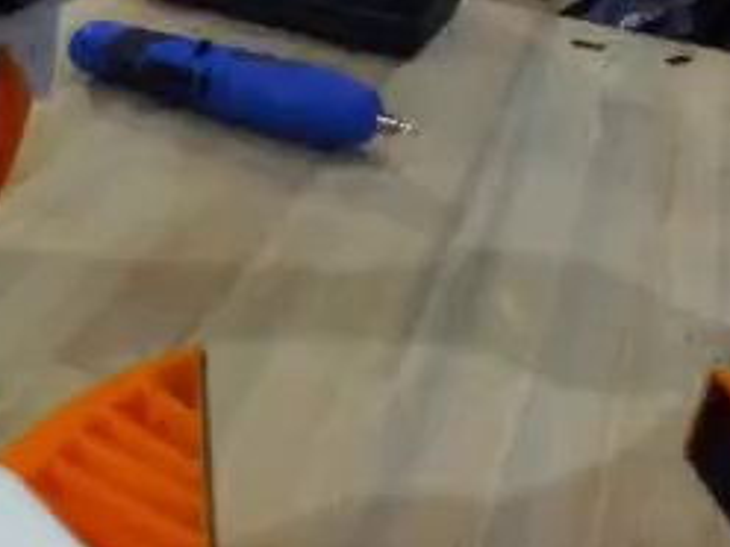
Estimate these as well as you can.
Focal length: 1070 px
<question>distance from camera to the spot at x=445, y=139? A rough figure will do.</question>
<answer>71 centimeters</answer>
<question>How much distance separates the camera from the spot at x=186, y=183? A rough figure will do.</question>
<answer>60 centimeters</answer>
<question>Estimate how far from the lens the spot at x=80, y=324 is. A rough figure will do.</question>
<answer>47 centimeters</answer>
